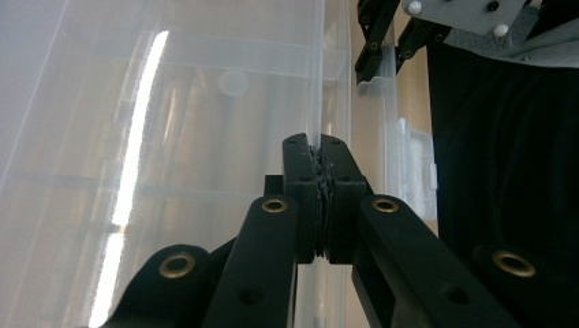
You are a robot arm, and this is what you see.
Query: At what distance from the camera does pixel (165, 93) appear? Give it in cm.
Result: Roughly 23.2 cm from the viewpoint.
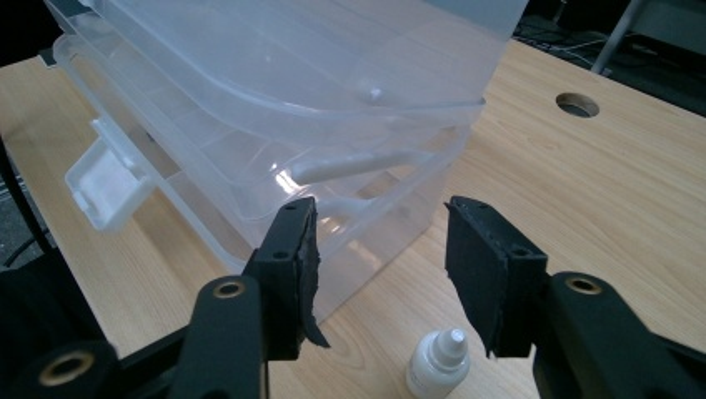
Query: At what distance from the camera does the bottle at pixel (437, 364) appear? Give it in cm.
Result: Roughly 19.0 cm from the viewpoint.
